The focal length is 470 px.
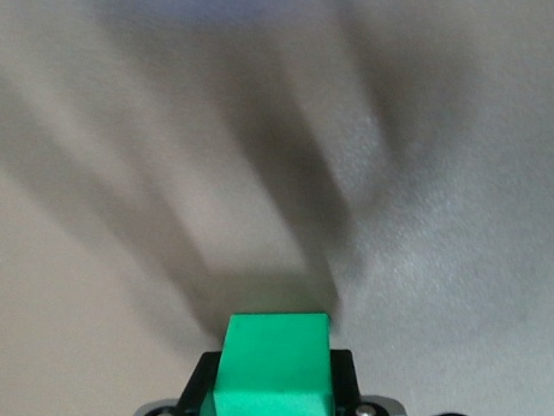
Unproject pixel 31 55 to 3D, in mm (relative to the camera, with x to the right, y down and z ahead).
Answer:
(-63, -39, 123)

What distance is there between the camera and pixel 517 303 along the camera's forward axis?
0.508ft

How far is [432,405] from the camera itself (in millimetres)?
184

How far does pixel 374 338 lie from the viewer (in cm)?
16.7

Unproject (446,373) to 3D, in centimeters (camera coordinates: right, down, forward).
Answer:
(6.5, 6.3, 17.4)

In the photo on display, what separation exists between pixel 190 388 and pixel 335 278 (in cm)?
5.6

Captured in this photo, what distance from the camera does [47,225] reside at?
0.493 ft

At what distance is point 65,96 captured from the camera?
0.128 m

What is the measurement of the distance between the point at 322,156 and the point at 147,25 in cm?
5.7

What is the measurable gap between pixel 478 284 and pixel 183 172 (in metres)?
0.102

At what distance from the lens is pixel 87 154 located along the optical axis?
0.137 metres

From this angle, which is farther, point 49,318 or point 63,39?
point 49,318

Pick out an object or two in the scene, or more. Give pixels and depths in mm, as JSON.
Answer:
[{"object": "green cube", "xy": [275, 390], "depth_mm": 136}]

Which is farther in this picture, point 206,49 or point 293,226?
point 293,226

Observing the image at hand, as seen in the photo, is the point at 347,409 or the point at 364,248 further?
the point at 364,248

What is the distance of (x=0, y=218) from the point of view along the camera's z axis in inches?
5.91

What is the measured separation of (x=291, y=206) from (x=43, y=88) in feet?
0.246

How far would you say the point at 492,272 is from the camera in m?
0.149
